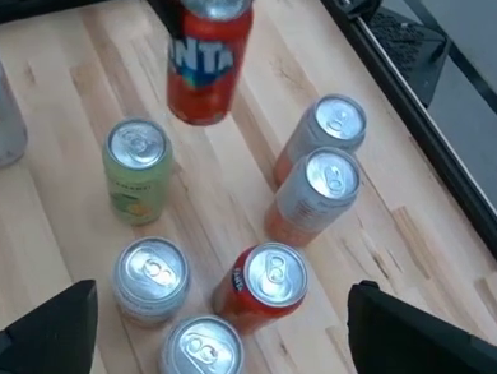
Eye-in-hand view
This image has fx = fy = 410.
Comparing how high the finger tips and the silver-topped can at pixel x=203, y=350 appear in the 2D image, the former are higher.
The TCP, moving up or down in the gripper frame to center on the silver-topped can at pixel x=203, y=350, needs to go 13.9 cm down.
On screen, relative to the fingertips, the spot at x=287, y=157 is higher.
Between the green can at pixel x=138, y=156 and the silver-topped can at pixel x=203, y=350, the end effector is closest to the silver-topped can.
